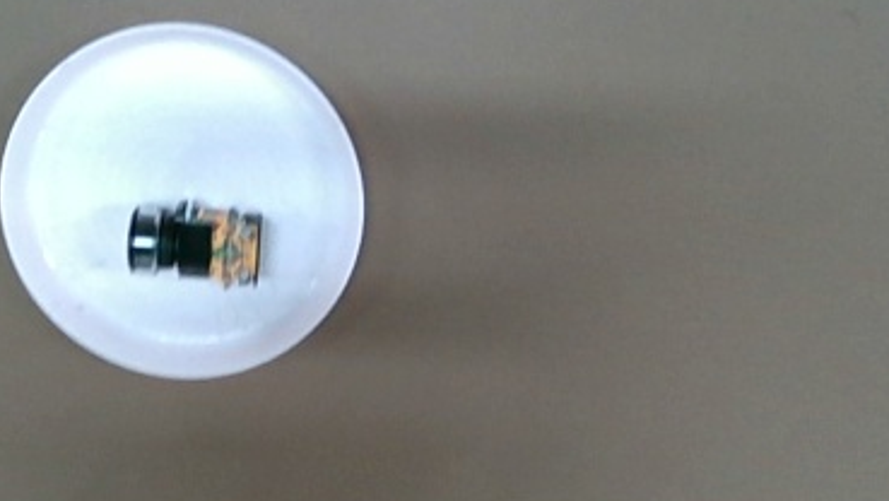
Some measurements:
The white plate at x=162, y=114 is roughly 18 centimeters across.
